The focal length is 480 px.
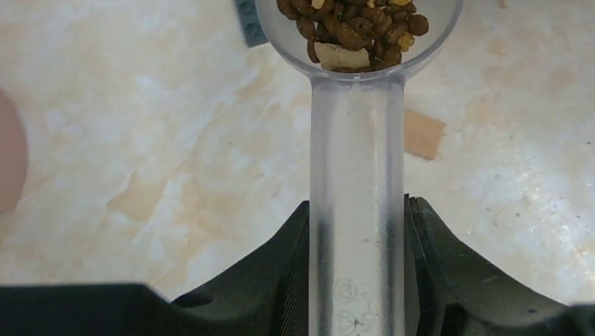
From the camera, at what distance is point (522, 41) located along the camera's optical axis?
31.0 cm

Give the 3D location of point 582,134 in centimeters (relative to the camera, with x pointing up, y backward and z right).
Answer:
(2.2, -29.7, 19.1)

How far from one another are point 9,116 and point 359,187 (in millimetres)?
302

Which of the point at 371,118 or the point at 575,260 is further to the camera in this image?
the point at 575,260

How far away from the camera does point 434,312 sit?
7.7cm

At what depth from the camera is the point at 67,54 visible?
1.151 feet

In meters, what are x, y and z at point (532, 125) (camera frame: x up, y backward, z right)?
(0.028, -0.302, 0.157)

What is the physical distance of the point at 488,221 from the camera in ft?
0.98

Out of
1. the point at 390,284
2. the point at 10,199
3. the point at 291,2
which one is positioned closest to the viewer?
the point at 390,284

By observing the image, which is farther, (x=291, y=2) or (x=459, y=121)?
(x=459, y=121)

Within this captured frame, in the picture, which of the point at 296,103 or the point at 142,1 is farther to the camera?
the point at 142,1

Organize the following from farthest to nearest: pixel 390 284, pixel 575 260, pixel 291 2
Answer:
1. pixel 575 260
2. pixel 291 2
3. pixel 390 284

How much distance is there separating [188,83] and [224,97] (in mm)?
27

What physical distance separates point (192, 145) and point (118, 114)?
5.6 cm

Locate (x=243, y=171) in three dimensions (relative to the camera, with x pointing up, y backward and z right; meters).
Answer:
(-0.002, -0.324, -0.034)

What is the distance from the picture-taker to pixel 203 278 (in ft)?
1.04

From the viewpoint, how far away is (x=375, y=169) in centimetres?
12.2

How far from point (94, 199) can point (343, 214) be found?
256 mm

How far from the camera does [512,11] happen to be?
1.030ft

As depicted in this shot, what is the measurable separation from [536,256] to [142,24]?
1.013 feet

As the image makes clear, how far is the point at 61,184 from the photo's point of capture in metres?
0.34

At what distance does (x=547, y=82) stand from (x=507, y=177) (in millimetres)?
73

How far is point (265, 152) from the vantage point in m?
0.32
